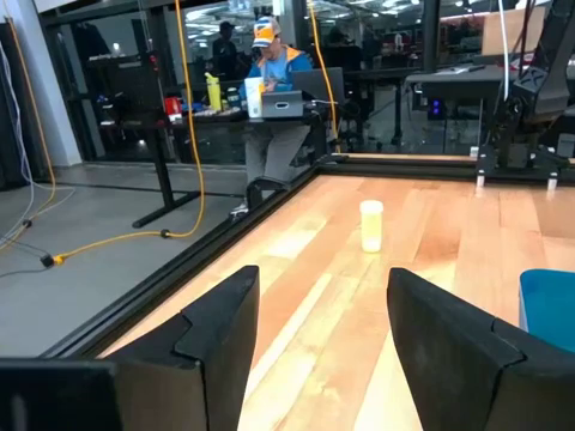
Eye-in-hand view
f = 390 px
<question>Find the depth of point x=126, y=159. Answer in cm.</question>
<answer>Point x=126, y=159 sits about 462.6 centimeters away.</answer>
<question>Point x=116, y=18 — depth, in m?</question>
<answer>Maybe 3.638 meters.</answer>
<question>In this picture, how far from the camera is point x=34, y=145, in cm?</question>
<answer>409.3 centimeters from the camera.</answer>
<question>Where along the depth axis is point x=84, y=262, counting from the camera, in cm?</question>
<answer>244.5 centimeters.</answer>
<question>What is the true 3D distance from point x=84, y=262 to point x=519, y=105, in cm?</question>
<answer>I get 251.3 centimeters.</answer>
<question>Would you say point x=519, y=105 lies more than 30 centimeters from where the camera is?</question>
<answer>Yep.</answer>
